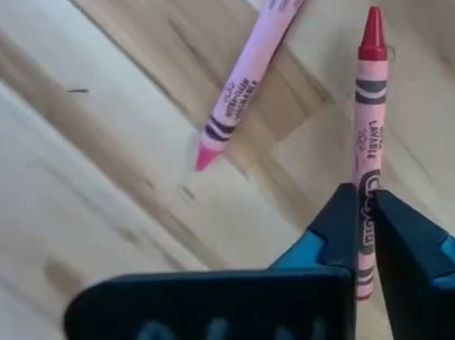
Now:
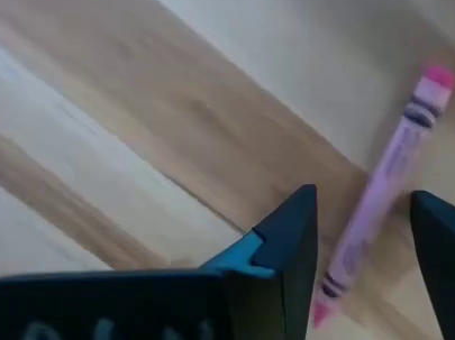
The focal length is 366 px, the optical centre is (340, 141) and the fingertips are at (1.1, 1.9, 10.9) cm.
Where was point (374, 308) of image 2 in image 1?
[260, 162]
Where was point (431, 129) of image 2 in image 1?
out of view
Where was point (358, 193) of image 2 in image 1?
[247, 29]
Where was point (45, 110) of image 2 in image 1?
out of view
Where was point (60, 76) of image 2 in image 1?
out of view
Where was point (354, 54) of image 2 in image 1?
out of view
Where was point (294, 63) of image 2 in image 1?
out of view
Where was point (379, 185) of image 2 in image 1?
[263, 18]
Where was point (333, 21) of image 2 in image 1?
out of view
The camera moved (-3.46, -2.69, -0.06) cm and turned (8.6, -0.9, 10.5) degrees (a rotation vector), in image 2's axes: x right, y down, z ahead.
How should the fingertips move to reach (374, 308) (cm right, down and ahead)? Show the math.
Same point in image 1: (260, 162)
Lens distortion: small
Corrected for the turn = (260, 162) rotated by (-8.6, 0.9, -10.5) degrees = (275, 232)
Shift in x = 275 - 374 = -99 px
Pixels from centre = 275 - 340 = -65 px
Depth = (focal length · move right - pixels from centre · move ahead) / shift = (366 · (-3.46) - (-65) · (-0.06)) / (-99) = (-1266.36 - 3.9) / (-99) = -1270.26 / (-99) = 12.8 cm
Right of the camera = (x - centre x) · depth / focal length = (374 - 340) · 12.8 / 366 = 1.2 cm
Down from the camera = (y - centre y) · depth / focal length = (308 - 141) · 12.8 / 366 = 5.8 cm
From the fingertips = (right, down, depth) - fingertips = (1.2, 5.8, 12.8) - (1.1, 1.9, 10.9) = (0.1, 3.9, 1.9) cm
Between the fingers? no
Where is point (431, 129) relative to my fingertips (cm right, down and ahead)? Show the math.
Same point in image 1: out of view, so can't triangulate
Depth ≈ 10.3 cm
Right of the camera = (x - centre x) · depth / focal length = (431 - 340) · 10.3 / 366 = 2.6 cm
Down from the camera = (y - centre y) · depth / focal length = (129 - 141) · 10.3 / 366 = -0.3 cm
From the fingertips = (right, down, depth) - fingertips = (2.6, -0.3, 10.3) - (1.1, 1.9, 10.9) = (1.5, -2.2, -0.6) cm
Between the fingers? no
